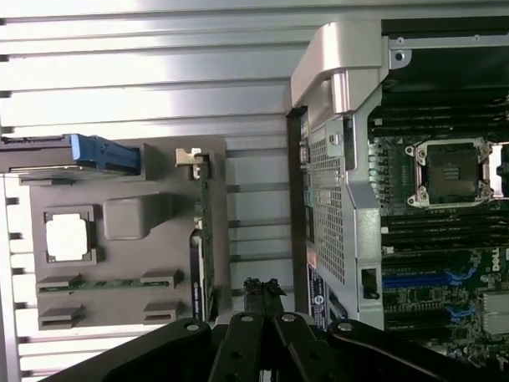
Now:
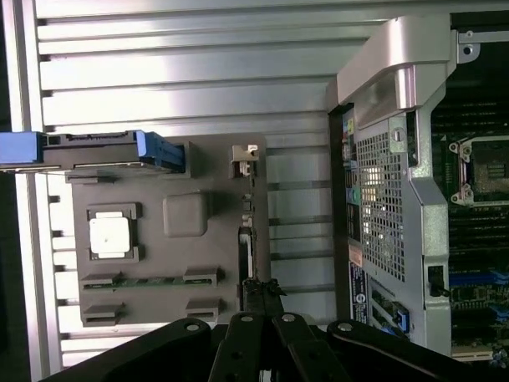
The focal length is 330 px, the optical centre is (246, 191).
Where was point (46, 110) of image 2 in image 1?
[3, 111]
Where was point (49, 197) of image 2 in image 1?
[7, 199]
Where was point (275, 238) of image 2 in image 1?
[235, 240]
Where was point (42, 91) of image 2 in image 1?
out of view
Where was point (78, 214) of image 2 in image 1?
[35, 216]
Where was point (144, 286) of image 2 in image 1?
[101, 288]
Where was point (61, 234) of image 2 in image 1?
[20, 236]
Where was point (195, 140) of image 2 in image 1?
[152, 143]
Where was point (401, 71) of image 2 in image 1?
[336, 76]
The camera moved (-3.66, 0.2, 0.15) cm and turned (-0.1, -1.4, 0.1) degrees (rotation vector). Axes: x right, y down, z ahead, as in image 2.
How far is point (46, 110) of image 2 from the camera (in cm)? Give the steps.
Match in image 1: (3, 111)
Lens distortion: small
Without the rotation = (3, 111) rotated by (0.1, 1.4, -0.1) degrees = (15, 112)
Parallax in x = 15 - 46 = -31 px
Pixels from centre = 15 - 246 = -231 px
Depth = (focal length * move right - pixels from centre * move ahead) / parallax = (330 * (-3.66) - (-231) * 0.15) / (-31) = (-1207.8 - (-34.65)) / (-31) = -1173.15 / (-31) = 37.8 cm
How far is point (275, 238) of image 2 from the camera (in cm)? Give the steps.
Match in image 1: (235, 240)
Lens distortion: small
Without the rotation = (235, 240) rotated by (0.1, 1.4, -0.1) degrees = (243, 239)
Parallax in x = 243 - 275 = -32 px
Pixels from centre = 243 - 246 = -3 px
Depth = (focal length * move right - pixels from centre * move ahead) / parallax = (330 * (-3.66) - (-3) * 0.15) / (-32) = (-1207.8 - (-0.45)) / (-32) = -1207.35 / (-32) = 37.7 cm
